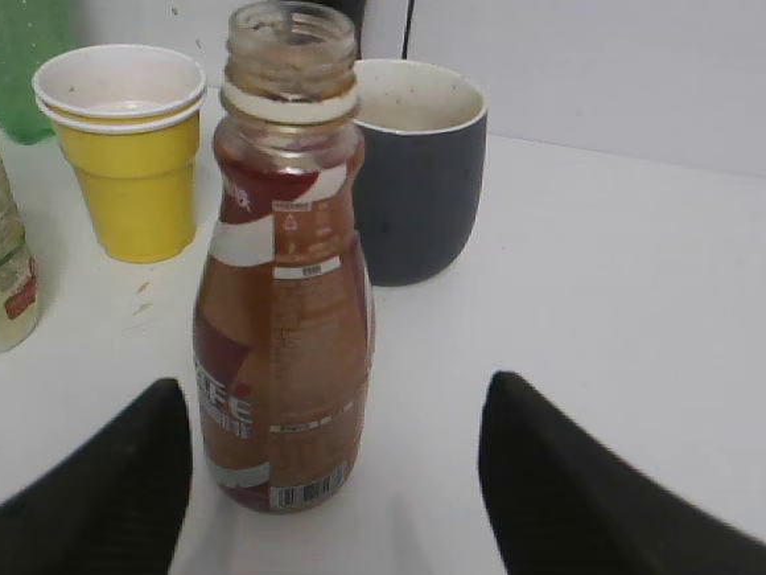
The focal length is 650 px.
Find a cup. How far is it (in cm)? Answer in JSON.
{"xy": [424, 115], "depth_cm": 32.9}
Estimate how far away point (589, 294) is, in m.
0.323
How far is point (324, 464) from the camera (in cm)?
20.8
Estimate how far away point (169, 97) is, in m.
0.314
